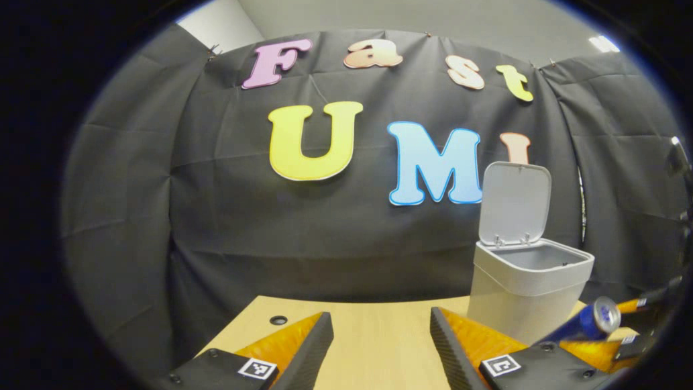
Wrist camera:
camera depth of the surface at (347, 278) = 72 centimetres
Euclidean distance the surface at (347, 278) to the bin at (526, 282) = 61 centimetres
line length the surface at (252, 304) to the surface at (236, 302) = 19 centimetres
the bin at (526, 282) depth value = 22 centimetres
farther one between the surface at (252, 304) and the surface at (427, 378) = The surface at (252, 304)
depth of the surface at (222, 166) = 79 centimetres
